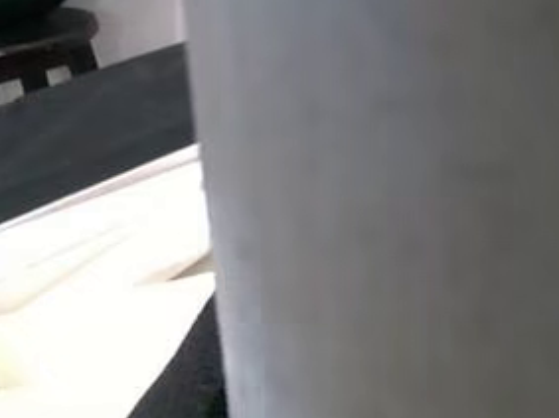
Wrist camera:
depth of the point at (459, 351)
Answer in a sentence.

As far as I can tell, the point at (459, 351) is 2.2in from the camera.

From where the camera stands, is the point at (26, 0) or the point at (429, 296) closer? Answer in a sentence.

In this photo, of the point at (26, 0) and the point at (429, 296), the one closer to the camera is the point at (429, 296).

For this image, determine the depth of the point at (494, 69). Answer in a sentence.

In this image, the depth of the point at (494, 69) is roughly 1.9in.

